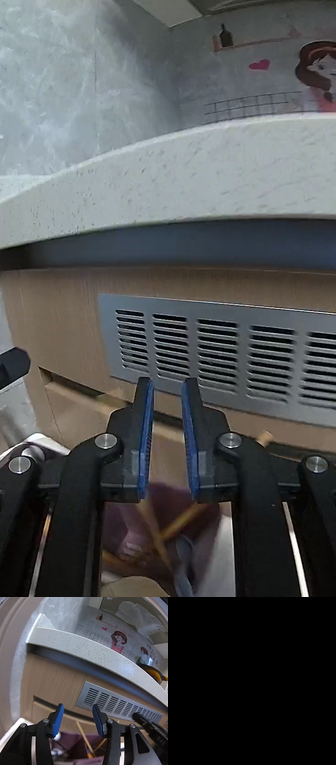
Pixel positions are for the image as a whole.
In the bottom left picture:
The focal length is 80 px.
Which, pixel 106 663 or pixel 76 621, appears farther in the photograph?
pixel 76 621

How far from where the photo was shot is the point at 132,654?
2.511 ft

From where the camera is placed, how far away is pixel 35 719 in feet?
0.78

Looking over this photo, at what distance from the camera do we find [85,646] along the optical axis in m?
0.18

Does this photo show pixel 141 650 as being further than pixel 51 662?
Yes

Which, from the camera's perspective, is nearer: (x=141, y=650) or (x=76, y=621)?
(x=76, y=621)

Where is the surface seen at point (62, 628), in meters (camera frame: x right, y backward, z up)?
(-0.114, -0.368, 0.301)

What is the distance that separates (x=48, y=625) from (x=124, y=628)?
880mm

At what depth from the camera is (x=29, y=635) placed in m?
0.16

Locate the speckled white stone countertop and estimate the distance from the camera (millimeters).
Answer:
(77, 645), 177 millimeters

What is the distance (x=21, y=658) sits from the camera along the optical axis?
17.0cm

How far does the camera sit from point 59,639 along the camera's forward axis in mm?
171

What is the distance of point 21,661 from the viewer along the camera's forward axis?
0.18m

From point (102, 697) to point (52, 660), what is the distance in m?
0.18

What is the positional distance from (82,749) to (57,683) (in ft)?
0.63

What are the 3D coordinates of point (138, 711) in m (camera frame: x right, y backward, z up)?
(0.226, -0.251, -0.121)

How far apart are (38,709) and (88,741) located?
193 millimetres

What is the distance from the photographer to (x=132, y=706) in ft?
0.80
